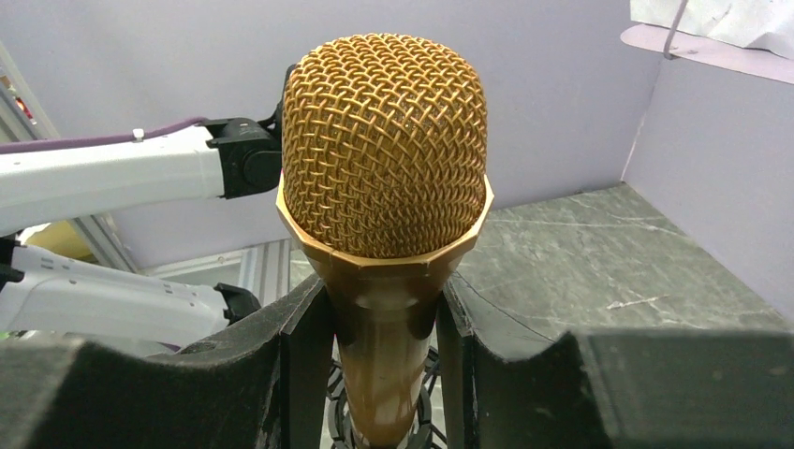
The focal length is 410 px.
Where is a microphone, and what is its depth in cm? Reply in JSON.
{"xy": [384, 200], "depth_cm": 7.6}
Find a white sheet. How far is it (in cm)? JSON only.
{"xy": [751, 23], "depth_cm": 21.3}
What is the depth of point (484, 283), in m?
0.671
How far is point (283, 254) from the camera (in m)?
0.766
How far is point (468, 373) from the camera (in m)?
0.067
